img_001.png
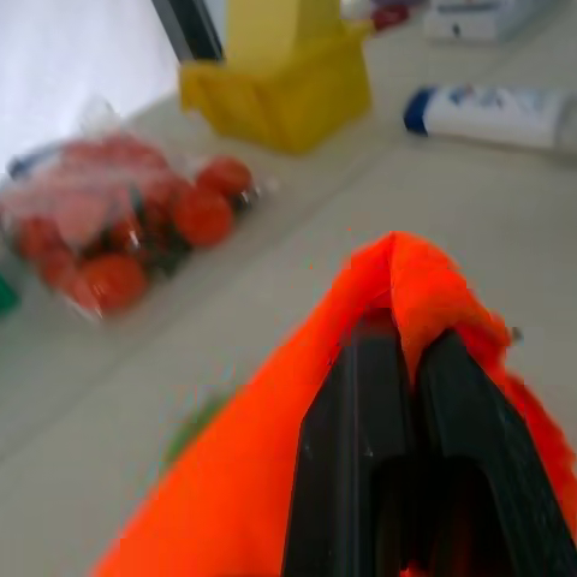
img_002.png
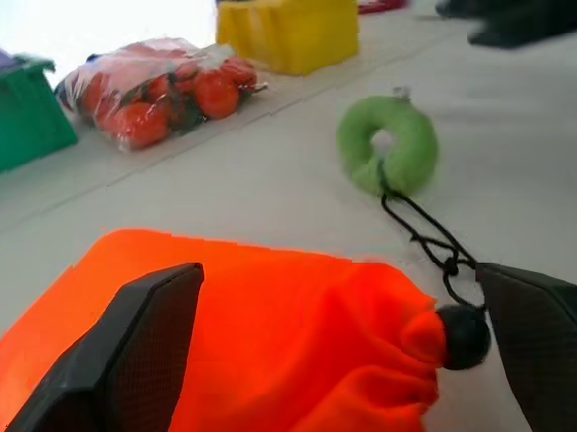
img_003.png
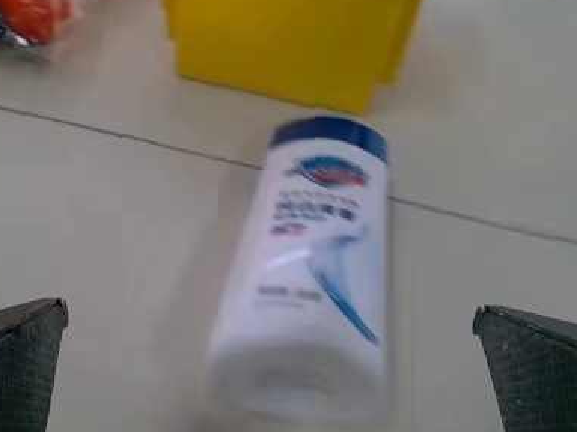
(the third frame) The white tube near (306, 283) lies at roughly 15.8 cm from the camera.
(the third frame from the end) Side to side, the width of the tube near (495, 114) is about 4.0 cm.
